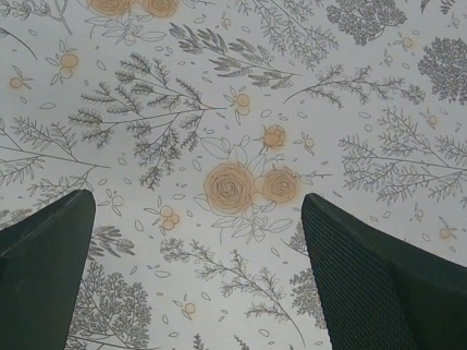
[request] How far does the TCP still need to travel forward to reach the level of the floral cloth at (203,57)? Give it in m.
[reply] 0.196 metres forward.
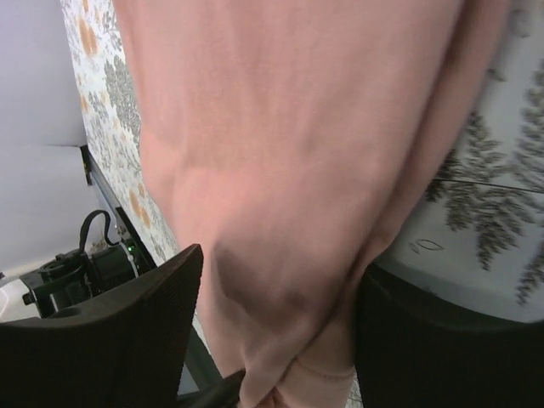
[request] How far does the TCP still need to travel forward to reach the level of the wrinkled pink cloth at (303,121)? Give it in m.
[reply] 0.012 metres forward.
